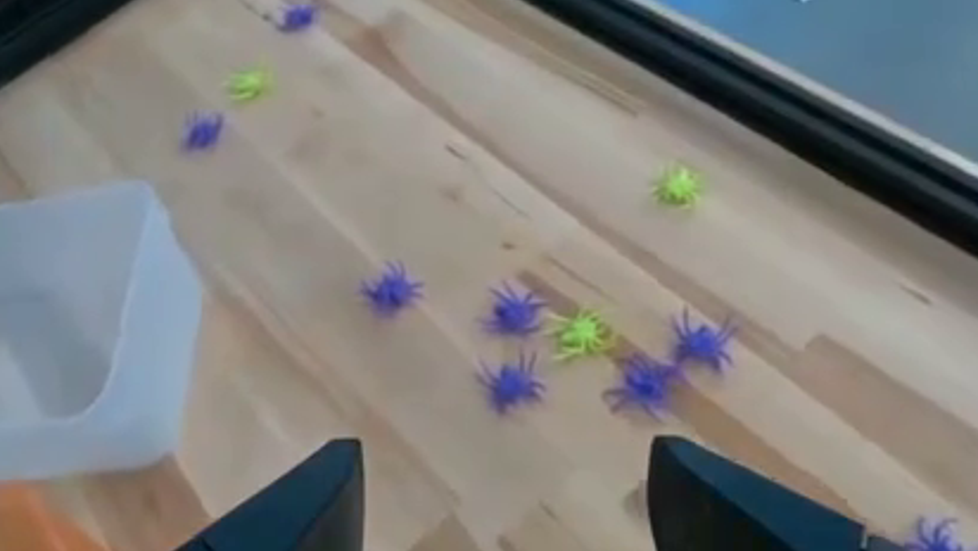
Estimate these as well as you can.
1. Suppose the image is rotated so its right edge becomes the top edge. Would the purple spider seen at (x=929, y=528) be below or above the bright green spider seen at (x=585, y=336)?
above
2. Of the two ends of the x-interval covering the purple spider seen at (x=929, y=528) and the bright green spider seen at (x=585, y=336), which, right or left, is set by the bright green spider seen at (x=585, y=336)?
left
